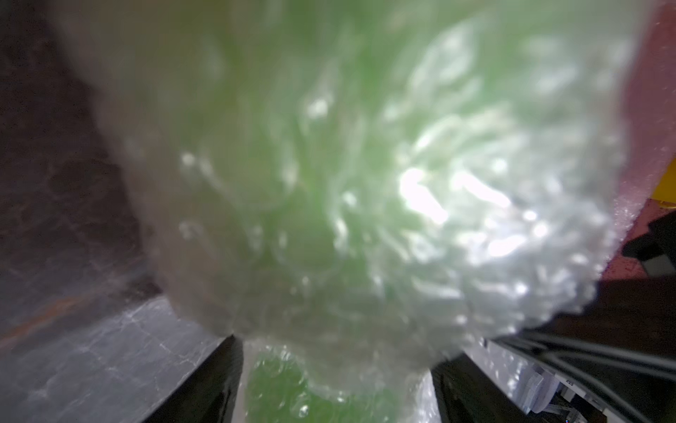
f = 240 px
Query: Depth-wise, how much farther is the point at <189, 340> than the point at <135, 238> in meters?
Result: I'd say 0.025 meters.
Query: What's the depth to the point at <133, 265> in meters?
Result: The depth is 0.098 meters.
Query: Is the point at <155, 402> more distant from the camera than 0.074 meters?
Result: Yep.
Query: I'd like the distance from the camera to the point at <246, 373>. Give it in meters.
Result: Approximately 0.115 meters.
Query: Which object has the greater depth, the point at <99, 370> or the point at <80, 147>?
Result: The point at <99, 370> is farther.
